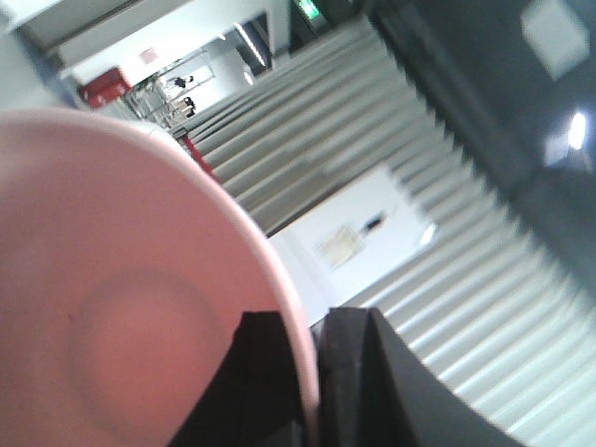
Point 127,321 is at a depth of 6.3 inches.
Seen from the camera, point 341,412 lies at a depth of 3.3 inches.
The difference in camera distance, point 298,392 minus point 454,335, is -130.4 inches.
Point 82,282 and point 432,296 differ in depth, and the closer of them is point 82,282.
